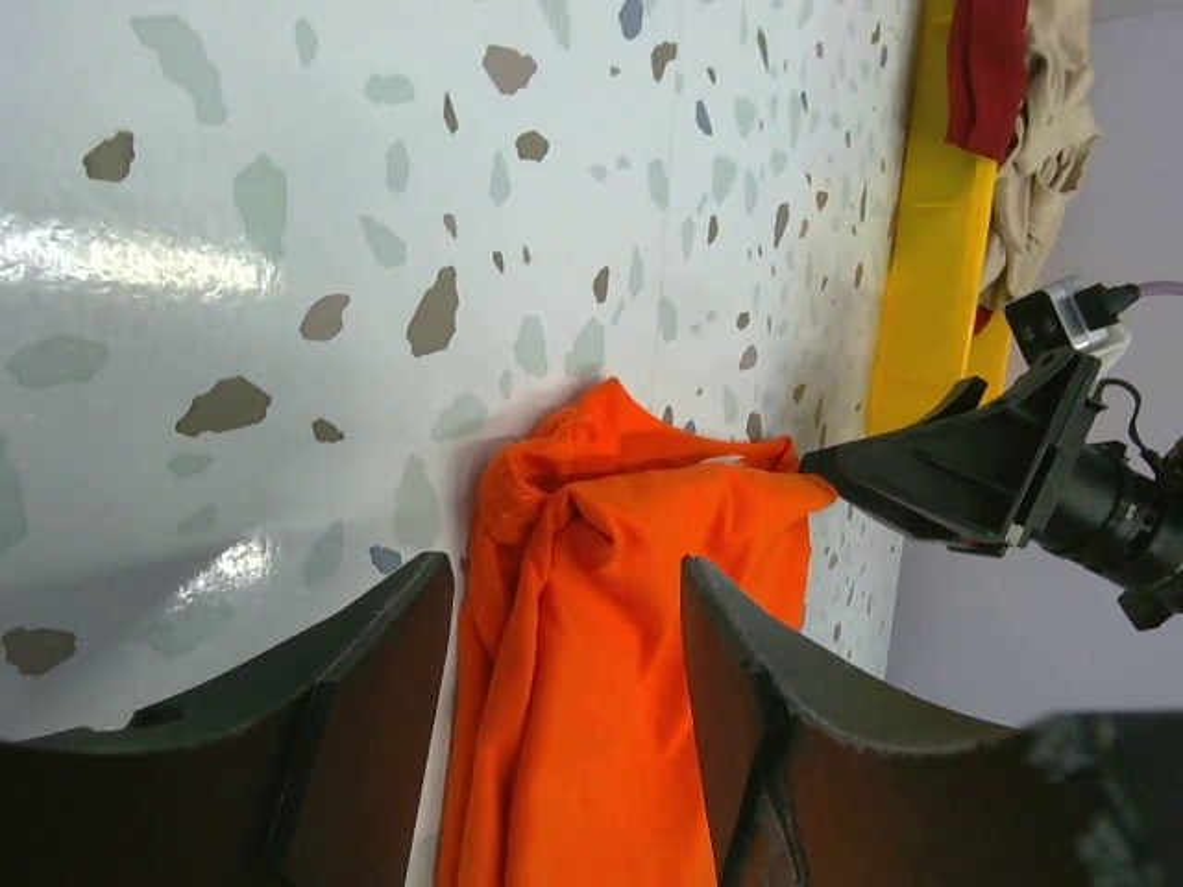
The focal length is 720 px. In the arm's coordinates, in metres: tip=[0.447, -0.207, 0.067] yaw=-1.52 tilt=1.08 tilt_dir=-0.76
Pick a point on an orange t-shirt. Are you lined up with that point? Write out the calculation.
Orange t-shirt: at (573, 767)
Spot straight below the gripper: (387, 520)
Offset right in the image ≈ 0.053 m
Offset up in the image ≈ -0.092 m
Image right, in the arm's axes = (cos(yaw), sin(yaw)) = (cos(-1.52), sin(-1.52)) = (0.051, -0.999)
Image up, in the arm's axes = (-sin(yaw), cos(yaw)) = (0.999, 0.051)
Move = offset right × image right + offset up × image up = 0.053 × (0.051, -0.999) + (-0.092) × (0.999, 0.051) = (-0.089, -0.058) m
New position = tip + move = (0.447, -0.207) + (-0.089, -0.058) = (0.358, -0.265) m
Length of the move = √((-0.089)² + (-0.058)²) = 0.106 m
Lined up (within 0.02 m)? 0.106 ≥ 0.02, so no
